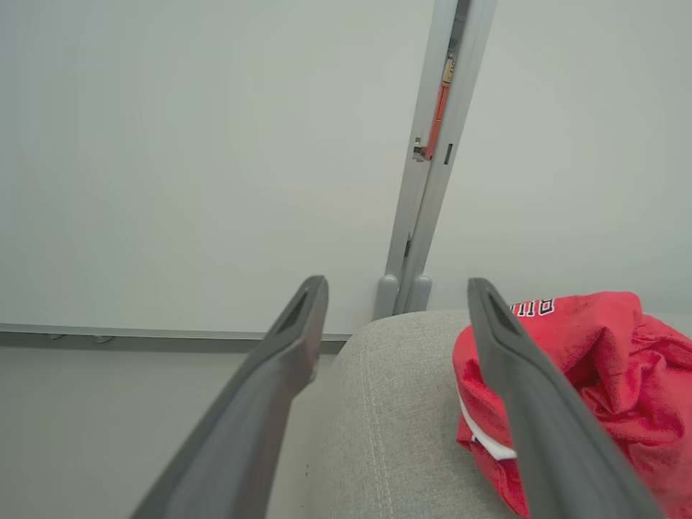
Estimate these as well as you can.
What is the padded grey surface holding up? A crumpled piece of red fabric is lying on the padded grey surface.
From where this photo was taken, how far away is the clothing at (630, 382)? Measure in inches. I'd estimate 6.7in.
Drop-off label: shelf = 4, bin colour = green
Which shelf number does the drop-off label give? The label gives shelf 4.
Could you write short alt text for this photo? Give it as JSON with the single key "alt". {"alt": "Two gripper fingers in front of a red cloth on a grey upholstered seat, with white panels behind"}
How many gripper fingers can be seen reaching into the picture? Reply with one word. Two
